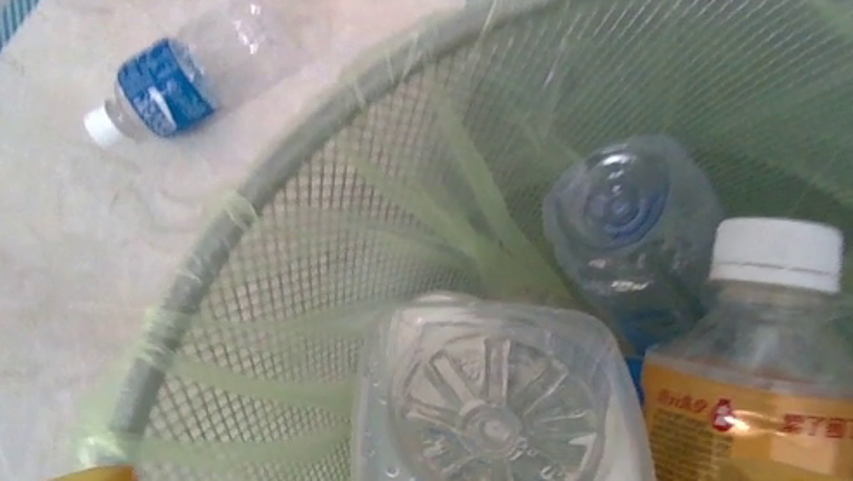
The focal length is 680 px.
In the camera's view, which way would the bottle seen at (x=633, y=214) need to slide to line up with the white cap seen at (x=767, y=250): left or right? right
Of the white cap seen at (x=767, y=250) or the bottle seen at (x=633, y=214), which one would someone be wrong to call the one on the left in this photo? the white cap
